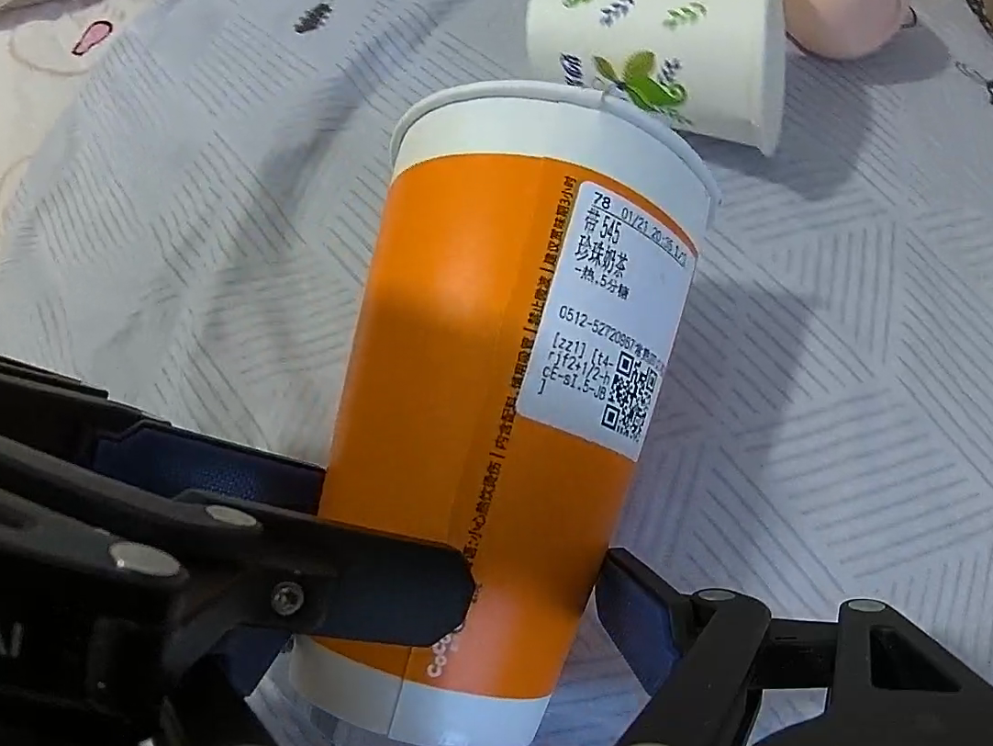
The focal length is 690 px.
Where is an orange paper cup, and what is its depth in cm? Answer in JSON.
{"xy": [546, 218], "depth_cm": 11.6}
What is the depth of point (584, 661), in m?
0.169
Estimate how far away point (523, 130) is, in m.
0.117
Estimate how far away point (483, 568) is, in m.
0.113
